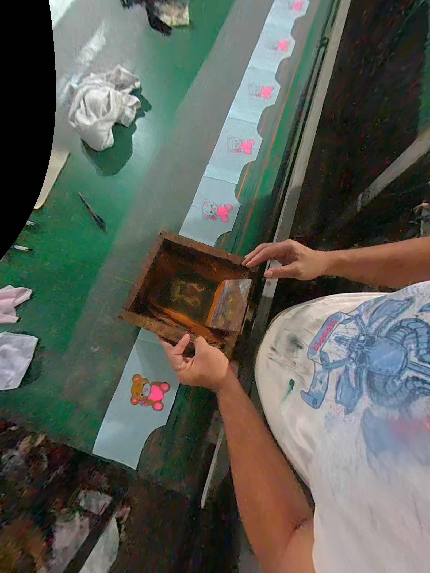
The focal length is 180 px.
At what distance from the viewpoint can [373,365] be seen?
0.200 meters

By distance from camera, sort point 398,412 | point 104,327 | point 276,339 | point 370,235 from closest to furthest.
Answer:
point 398,412
point 276,339
point 104,327
point 370,235

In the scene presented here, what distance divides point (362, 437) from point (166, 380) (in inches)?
14.28

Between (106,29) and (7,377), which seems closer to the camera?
(7,377)

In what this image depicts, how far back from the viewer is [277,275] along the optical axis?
365 mm

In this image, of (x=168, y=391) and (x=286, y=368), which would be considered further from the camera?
(x=168, y=391)

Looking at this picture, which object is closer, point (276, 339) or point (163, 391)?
point (276, 339)

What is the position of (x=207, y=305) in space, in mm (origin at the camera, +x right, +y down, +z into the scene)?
(-19, 47, 460)

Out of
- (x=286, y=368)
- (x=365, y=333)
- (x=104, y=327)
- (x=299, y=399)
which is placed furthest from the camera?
(x=104, y=327)

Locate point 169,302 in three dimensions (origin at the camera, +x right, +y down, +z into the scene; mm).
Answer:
(-111, 41, 456)

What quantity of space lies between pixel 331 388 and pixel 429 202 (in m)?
0.744

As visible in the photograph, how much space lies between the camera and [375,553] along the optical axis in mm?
137

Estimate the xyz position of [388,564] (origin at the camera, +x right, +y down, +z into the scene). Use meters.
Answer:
(0.122, 0.196, 0.130)

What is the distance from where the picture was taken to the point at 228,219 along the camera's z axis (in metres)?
0.521

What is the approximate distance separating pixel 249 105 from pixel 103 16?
0.724 metres

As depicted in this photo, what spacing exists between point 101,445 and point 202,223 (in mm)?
571

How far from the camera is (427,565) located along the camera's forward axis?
0.117m

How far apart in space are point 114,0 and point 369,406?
148.6 cm

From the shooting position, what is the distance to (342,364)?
0.755 ft

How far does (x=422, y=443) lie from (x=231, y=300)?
0.311 meters

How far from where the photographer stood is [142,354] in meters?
0.438

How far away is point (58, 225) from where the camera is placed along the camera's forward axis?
520 mm

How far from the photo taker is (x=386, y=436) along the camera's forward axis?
162 mm
